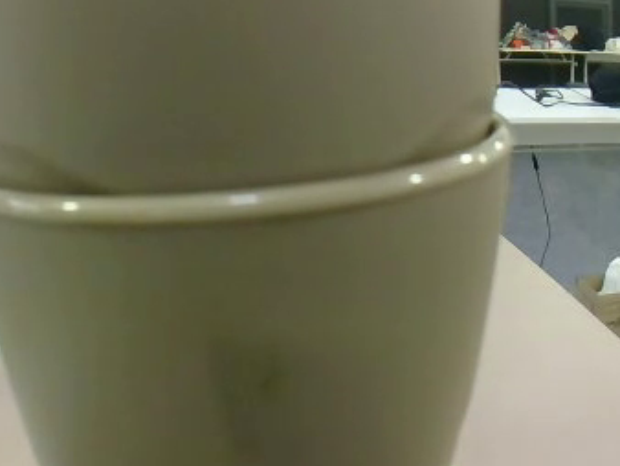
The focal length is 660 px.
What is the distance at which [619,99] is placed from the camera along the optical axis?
206.3 cm

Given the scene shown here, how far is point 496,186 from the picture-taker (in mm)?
72

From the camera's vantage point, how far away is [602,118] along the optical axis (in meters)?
1.836

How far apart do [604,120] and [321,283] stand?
6.564 ft

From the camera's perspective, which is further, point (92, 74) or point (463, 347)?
point (463, 347)

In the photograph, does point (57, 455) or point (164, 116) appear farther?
point (57, 455)

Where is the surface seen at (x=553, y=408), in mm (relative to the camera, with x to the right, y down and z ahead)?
(200, 138, 498)

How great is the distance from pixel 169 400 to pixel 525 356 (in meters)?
0.558

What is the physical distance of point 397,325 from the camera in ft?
0.228

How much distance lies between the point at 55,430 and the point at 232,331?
1.17 inches

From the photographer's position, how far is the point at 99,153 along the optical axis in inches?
2.31

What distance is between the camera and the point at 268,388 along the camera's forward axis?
0.223ft

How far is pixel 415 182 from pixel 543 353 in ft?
1.859

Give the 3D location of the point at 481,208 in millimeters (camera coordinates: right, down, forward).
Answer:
(19, -3, 71)

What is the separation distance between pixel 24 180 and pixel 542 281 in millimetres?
725

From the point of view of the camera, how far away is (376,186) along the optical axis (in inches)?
2.46

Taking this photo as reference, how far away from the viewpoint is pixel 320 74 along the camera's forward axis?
0.058 m

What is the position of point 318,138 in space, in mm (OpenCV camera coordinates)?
(1, -9, 60)

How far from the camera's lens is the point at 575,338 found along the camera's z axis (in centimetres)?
59.9

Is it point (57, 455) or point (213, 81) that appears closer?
point (213, 81)
